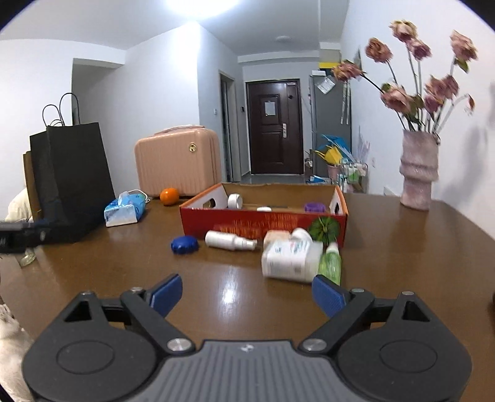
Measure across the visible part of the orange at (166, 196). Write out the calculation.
Physical span ≈ 6.4 cm
Edge pixels: (159, 196), (179, 196)
Apparent span = 179 - 159 = 20 px
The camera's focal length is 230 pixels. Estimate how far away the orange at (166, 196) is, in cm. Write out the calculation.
Distance from the camera = focal length · physical span / apparent span = 230 · 6.4 / 20 = 73.6 cm
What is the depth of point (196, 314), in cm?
26.5
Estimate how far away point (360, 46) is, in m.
1.52
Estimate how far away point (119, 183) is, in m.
3.35
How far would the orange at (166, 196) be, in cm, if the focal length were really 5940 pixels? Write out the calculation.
Distance from the camera = focal length · physical span / apparent span = 5940 · 6.4 / 20 = 1900.8 cm
